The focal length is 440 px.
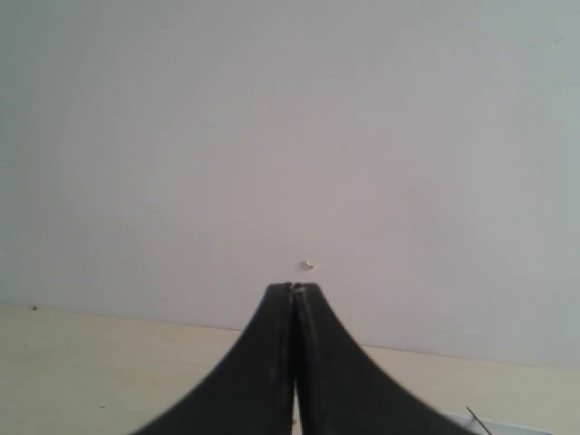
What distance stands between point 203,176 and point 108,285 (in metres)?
0.219

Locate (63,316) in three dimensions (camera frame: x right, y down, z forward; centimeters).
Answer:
(-32.7, 17.4, 65.7)

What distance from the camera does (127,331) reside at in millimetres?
649

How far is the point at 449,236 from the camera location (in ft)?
2.307

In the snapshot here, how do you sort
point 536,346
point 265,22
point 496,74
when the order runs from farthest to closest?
point 536,346 > point 496,74 > point 265,22

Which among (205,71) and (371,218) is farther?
(371,218)

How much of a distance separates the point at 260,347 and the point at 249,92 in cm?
55.1

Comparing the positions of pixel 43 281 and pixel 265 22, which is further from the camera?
pixel 43 281

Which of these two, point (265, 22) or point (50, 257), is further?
point (50, 257)

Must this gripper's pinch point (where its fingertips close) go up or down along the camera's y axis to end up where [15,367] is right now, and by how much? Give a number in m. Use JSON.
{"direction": "down", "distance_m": 0.169}

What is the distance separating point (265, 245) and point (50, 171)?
31.4 centimetres

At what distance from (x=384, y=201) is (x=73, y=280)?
0.474 meters

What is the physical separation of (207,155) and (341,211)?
0.701ft

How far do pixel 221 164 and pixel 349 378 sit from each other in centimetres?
57.2

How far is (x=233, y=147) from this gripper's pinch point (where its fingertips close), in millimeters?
522

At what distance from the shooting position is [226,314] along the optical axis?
2.300ft

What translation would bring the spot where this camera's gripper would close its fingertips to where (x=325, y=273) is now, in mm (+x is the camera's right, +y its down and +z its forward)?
(57, 87, 580)

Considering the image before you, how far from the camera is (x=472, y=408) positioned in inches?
25.01

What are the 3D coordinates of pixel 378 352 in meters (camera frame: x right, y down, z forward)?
(0.148, 0.254, 0.736)

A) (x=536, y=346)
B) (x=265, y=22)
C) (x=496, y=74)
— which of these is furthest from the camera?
(x=536, y=346)

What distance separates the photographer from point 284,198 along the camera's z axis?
65.6cm

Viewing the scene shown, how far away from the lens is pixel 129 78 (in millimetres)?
585

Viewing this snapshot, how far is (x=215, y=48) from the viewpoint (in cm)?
58.4

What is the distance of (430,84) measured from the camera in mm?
629

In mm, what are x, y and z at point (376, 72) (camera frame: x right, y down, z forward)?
(121, -172, 616)

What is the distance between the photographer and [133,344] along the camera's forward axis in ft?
2.033

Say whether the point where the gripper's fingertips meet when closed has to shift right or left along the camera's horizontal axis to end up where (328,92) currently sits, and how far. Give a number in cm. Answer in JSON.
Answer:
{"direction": "right", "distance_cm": 5.4}
